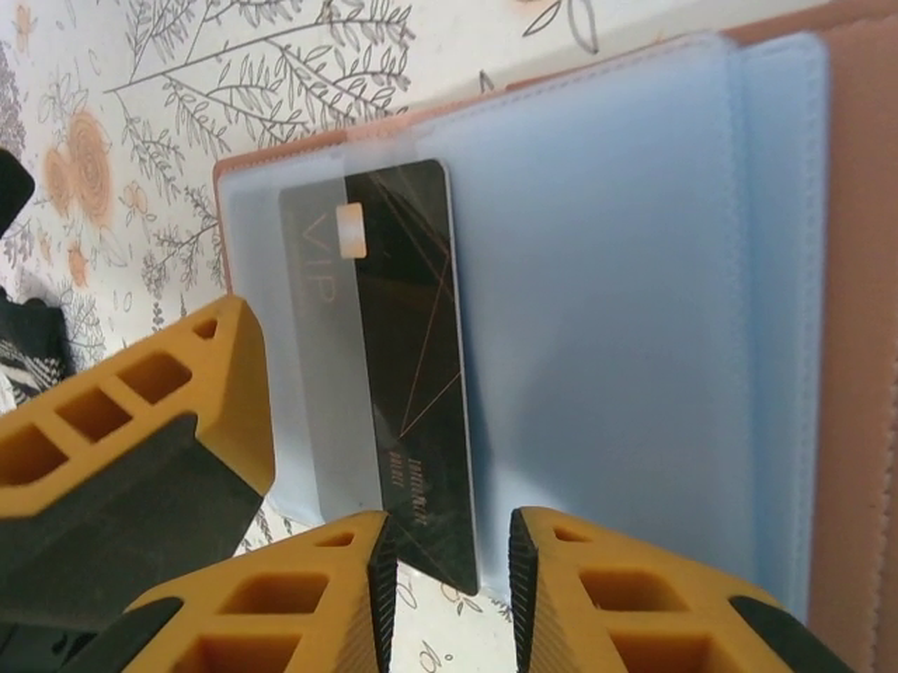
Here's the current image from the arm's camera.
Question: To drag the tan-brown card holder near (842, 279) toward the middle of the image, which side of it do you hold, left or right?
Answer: Left

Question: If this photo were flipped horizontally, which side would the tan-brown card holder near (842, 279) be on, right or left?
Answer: Left

